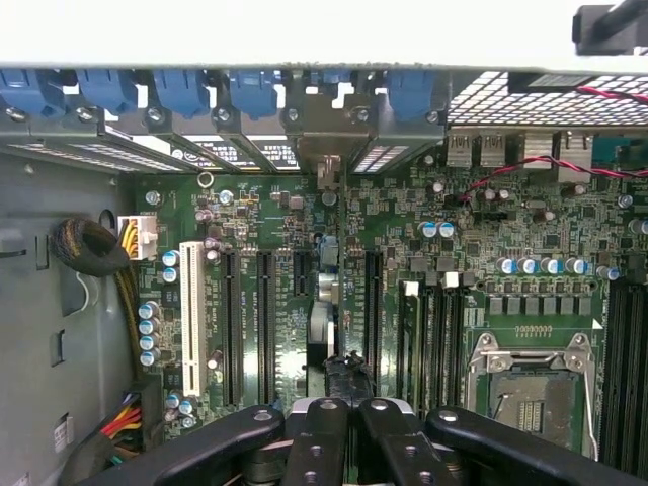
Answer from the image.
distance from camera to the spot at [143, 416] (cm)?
Depth: 21.1cm.
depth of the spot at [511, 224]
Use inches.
Depth: 9.0in.
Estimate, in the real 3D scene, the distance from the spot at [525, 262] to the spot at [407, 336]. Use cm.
I'd say 7.8cm.
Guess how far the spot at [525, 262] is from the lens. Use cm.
It's 22.2cm away.
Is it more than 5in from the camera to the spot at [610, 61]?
No
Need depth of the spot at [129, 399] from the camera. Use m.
That's 0.209m.
